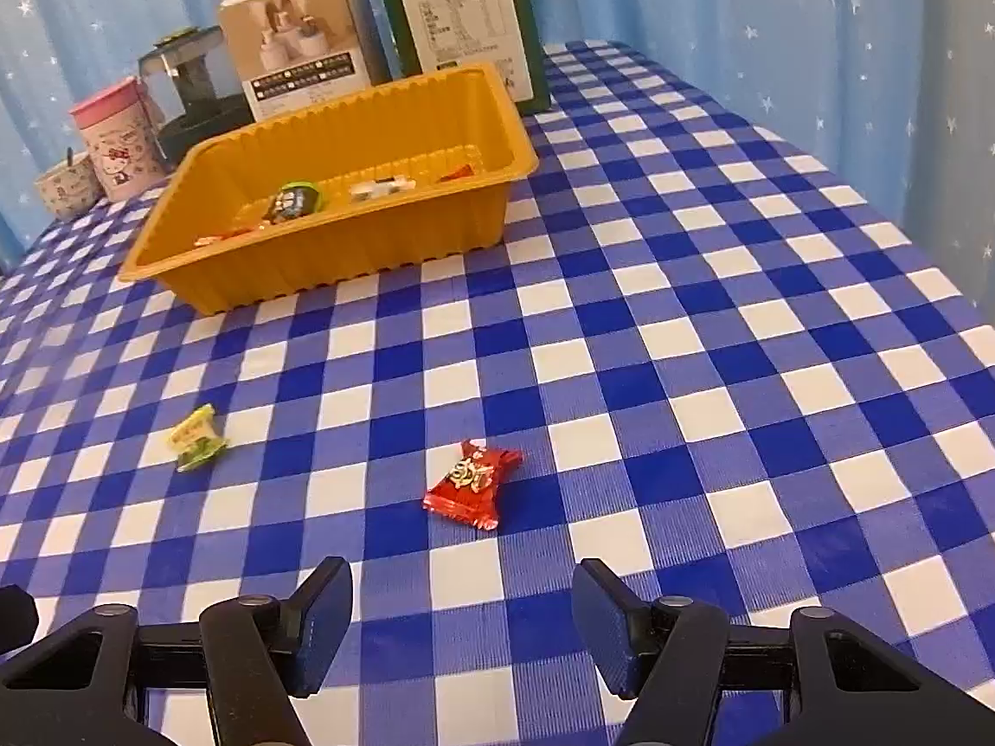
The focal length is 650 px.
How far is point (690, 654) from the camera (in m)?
0.076
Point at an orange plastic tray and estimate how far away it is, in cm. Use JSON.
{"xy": [416, 128], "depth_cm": 50.3}
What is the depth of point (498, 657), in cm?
21.6
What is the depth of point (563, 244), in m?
0.390
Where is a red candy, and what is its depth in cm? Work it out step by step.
Pixel: (464, 496)
Opposite edges: (457, 520), (484, 446)
Span in the image = √((484 - 457)² + (520 - 446)²) = 79 px
True span ≈ 3.2 cm
Distance = focal length · true span / span in the image = 650 · 3.2 / 79 = 26.3 cm
